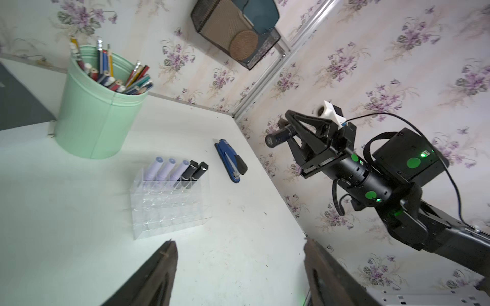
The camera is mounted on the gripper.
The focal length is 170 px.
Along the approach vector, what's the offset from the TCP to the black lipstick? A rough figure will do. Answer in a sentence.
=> Moving straight along its axis, the tool tip reaches the level of the black lipstick after 19 cm.
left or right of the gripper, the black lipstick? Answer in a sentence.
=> To reach the black lipstick, the hand has to go right.
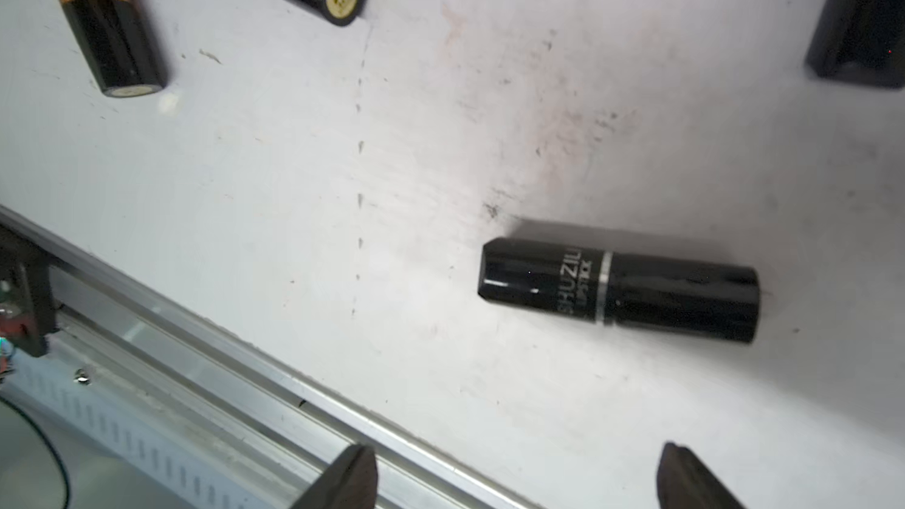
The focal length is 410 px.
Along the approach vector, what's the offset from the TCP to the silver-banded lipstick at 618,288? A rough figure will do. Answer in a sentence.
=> Moving straight along its axis, the tool tip reaches the level of the silver-banded lipstick at 618,288 after 3 cm.
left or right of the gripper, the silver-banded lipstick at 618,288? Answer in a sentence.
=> To reach the silver-banded lipstick at 618,288, the hand has to go right.
